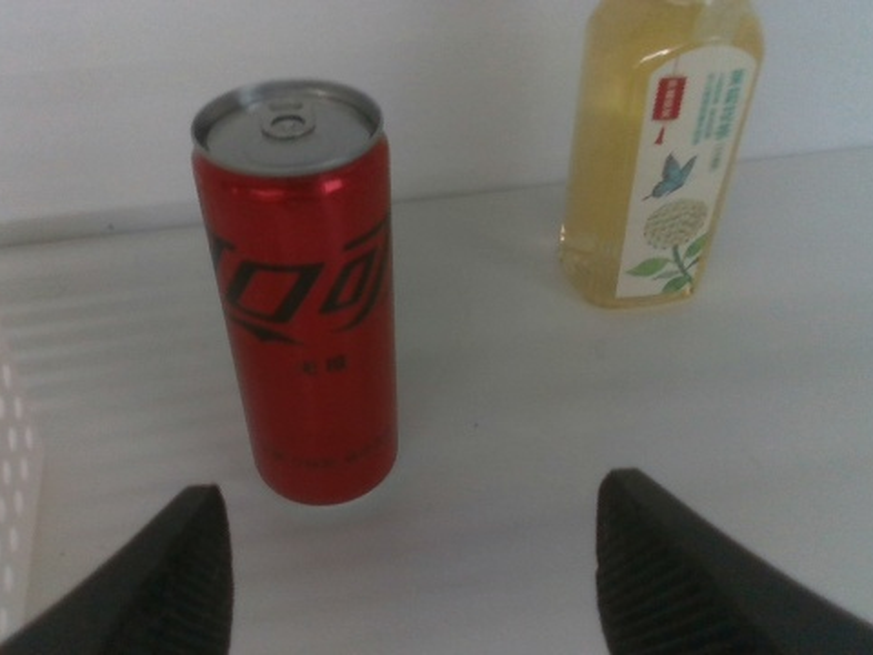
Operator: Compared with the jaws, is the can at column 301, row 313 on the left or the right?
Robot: left
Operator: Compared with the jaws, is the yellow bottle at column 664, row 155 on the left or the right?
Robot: right
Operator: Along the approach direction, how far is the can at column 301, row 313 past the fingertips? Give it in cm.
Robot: 12.0
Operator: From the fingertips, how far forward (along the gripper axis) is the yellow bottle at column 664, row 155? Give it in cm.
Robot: 23.1
